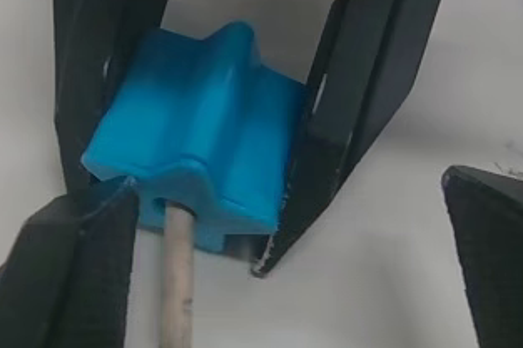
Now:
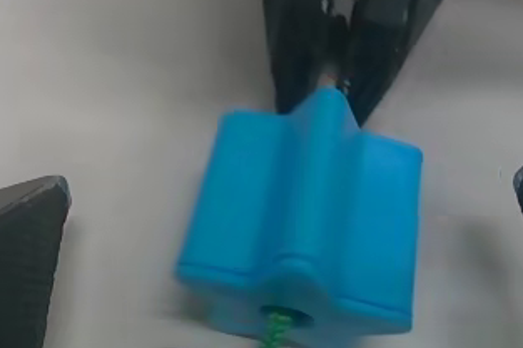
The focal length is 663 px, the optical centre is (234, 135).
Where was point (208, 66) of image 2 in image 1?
hidden
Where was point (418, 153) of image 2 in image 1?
moved
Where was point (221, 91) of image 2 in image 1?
hidden
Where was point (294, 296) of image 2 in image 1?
moved
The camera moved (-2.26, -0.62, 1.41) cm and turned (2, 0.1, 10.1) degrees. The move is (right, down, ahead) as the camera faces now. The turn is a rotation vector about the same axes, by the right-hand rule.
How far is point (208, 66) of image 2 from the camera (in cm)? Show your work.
Same point in image 1: hidden, so can't triangulate
Depth by eye ≈ 13.2 cm
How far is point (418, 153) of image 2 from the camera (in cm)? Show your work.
Same point in image 1: it moved, so can't triangulate
Depth by eye ≈ 10.1 cm
